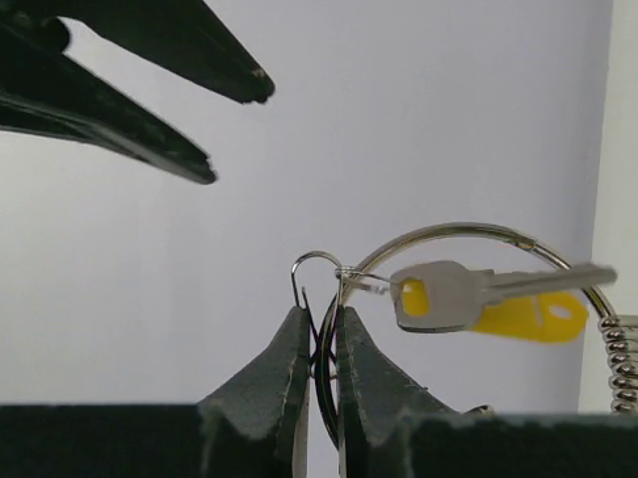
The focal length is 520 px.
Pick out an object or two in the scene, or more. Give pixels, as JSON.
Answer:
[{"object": "yellow-headed key", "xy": [534, 317]}, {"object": "thin silver keyring", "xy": [460, 231]}]

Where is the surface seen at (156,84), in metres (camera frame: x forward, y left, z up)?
(0.688, 0.214, 0.204)

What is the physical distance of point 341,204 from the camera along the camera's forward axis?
2.185 feet

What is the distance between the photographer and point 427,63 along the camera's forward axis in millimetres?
618

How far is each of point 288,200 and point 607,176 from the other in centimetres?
37.4

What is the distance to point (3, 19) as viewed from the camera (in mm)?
107

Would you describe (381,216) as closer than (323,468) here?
Yes

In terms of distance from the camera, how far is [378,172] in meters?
0.650

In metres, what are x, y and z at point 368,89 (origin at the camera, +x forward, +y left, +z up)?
(0.637, -0.061, 0.183)

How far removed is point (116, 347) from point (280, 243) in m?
0.307

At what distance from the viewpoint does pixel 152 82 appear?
688mm

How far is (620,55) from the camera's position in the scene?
1.675 ft

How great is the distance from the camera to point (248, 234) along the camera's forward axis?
2.275 feet

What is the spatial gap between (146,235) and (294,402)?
0.687 meters

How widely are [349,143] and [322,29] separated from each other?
5.61 inches

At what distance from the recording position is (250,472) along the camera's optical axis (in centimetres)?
4.8

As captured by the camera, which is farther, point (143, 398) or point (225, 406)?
point (143, 398)

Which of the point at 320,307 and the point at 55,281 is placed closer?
the point at 320,307
